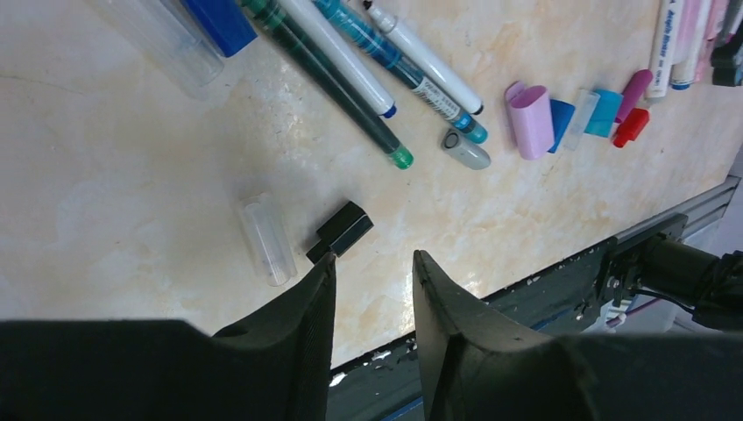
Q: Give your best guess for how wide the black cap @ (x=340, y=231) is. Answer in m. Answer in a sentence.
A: Width-wise, the black cap @ (x=340, y=231) comes in at 0.016 m.
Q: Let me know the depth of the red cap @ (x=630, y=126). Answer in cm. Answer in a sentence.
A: The camera sees the red cap @ (x=630, y=126) at a depth of 30.2 cm.
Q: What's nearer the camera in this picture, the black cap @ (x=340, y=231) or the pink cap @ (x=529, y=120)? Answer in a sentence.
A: Checking the black cap @ (x=340, y=231) against the pink cap @ (x=529, y=120), the one with less depth is the black cap.
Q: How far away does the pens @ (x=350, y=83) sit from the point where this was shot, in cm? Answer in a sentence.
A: The pens @ (x=350, y=83) is at a depth of 15.2 cm.
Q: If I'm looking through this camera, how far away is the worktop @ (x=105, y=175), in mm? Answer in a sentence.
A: The worktop @ (x=105, y=175) sits 122 mm from the camera.
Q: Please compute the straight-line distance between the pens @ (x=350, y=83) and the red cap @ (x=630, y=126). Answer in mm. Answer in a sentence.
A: The red cap @ (x=630, y=126) lies at a distance from the pens @ (x=350, y=83) of about 262 mm.
